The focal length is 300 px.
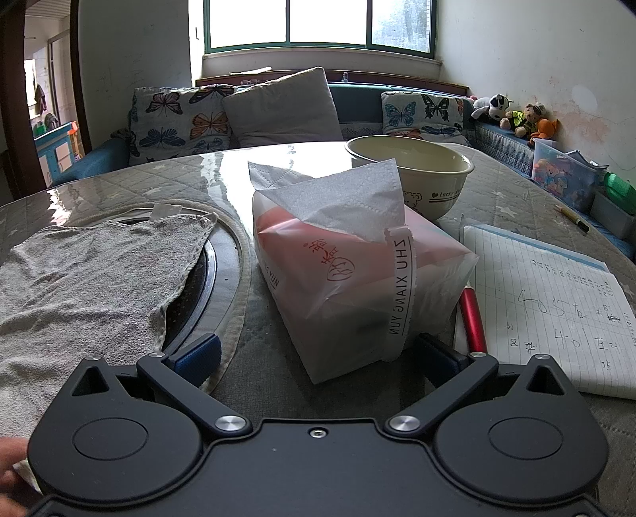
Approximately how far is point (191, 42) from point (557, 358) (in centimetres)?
210.4

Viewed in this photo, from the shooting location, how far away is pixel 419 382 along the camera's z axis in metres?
0.14

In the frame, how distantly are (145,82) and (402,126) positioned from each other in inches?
64.29

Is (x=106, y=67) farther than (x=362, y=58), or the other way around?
(x=362, y=58)

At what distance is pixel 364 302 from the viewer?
0.11m

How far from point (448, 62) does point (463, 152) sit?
2.35 m

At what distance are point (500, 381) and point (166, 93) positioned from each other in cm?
177.2

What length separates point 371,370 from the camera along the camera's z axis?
14.3 centimetres

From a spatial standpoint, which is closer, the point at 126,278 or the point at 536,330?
the point at 536,330

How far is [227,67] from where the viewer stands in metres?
1.88

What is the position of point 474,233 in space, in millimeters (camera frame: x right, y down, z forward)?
(147, -30, 251)

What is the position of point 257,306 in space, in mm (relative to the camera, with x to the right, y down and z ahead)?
(-39, 27, 186)

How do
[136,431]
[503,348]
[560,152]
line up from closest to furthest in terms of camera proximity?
1. [136,431]
2. [503,348]
3. [560,152]

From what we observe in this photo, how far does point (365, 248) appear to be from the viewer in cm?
11.4

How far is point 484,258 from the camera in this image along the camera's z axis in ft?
0.72

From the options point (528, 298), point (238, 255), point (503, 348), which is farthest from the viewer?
point (238, 255)

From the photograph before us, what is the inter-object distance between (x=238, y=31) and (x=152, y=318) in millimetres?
2645

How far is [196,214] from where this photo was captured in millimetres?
279

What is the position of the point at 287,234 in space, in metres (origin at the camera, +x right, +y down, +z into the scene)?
(-0.013, -0.013, 0.129)

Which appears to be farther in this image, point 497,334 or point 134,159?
point 134,159

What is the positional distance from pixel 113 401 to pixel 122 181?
0.43 meters

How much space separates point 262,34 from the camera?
189.3cm

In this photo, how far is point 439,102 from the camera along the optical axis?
1.57 m
